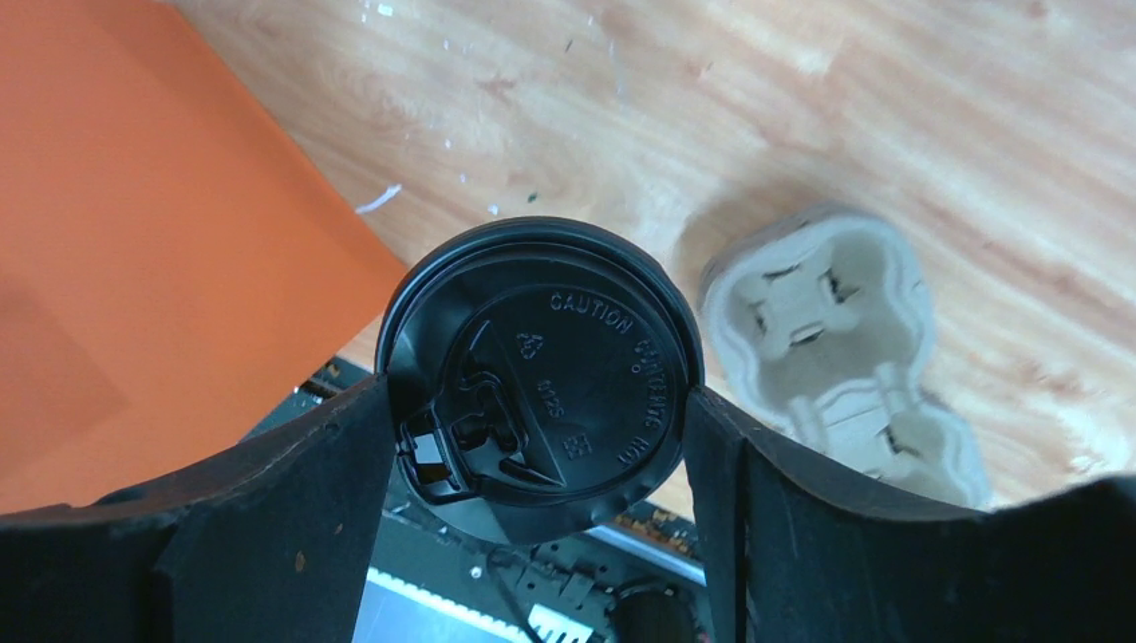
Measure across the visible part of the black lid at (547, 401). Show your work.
Physical size: about 8.1 cm
Endpoints: (507, 220), (577, 531)
Size in pixels = sqrt((577 - 507)^2 + (531 - 220)^2) = 319 px
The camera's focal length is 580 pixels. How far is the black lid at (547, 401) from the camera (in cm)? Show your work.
Distance = focal length * physical size / size in pixels = 580 * 8.1 / 319 = 14.7 cm
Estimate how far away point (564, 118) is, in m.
0.336
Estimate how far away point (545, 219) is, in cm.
13.7
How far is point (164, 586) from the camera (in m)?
0.062
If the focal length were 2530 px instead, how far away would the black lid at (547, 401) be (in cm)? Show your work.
Distance = focal length * physical size / size in pixels = 2530 * 8.1 / 319 = 64.2 cm
